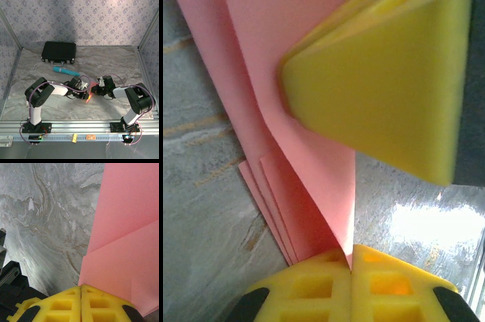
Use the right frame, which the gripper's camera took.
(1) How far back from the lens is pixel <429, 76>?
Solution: Pixel <429, 76> sits about 4.0cm away.
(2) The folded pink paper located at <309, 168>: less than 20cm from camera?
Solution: Yes
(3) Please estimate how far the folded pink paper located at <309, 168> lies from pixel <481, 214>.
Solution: Looks like 22.1cm.
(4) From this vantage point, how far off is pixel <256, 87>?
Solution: Roughly 6.6cm from the viewpoint.
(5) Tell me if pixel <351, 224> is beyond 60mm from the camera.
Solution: Yes
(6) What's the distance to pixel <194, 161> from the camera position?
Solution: Roughly 6.3cm.
